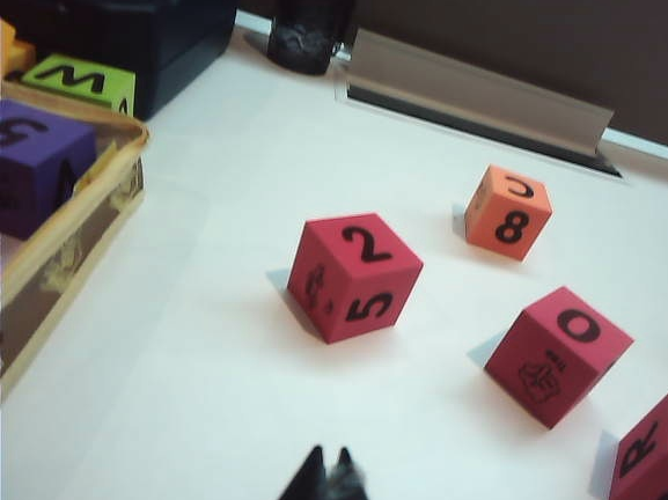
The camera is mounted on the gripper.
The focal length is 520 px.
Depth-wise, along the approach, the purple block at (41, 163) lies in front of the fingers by 18.1 cm.
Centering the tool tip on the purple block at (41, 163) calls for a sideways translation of 15.8 cm left.
